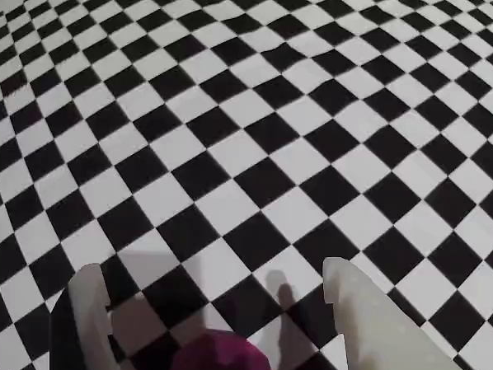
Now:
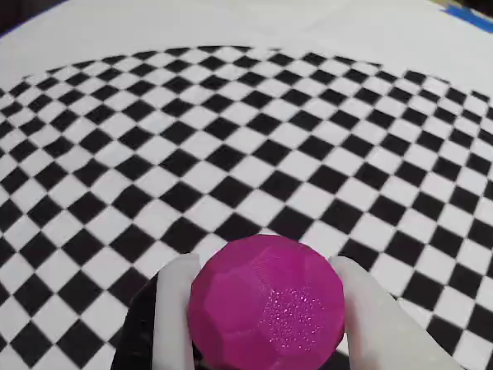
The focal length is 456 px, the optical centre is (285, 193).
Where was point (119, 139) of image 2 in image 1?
[316, 29]
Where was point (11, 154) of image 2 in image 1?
[179, 21]
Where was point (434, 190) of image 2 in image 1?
out of view
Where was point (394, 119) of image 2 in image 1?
out of view
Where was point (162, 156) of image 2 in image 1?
[366, 57]
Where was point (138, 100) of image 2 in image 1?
out of view
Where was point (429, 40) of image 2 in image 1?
out of view
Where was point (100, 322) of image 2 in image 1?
[283, 222]
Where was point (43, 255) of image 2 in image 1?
[217, 135]
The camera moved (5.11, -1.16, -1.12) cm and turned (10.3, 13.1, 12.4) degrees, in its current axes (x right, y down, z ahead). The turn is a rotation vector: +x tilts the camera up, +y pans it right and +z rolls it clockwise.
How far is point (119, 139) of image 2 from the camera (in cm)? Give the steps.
Match in image 1: (316, 29)
Lens distortion: too large to triangulate
Estimated depth ~ 27.9 cm
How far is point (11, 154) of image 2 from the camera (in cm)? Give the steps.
Match in image 1: (179, 21)
Lens distortion: too large to triangulate
Estimated depth ~ 26.1 cm
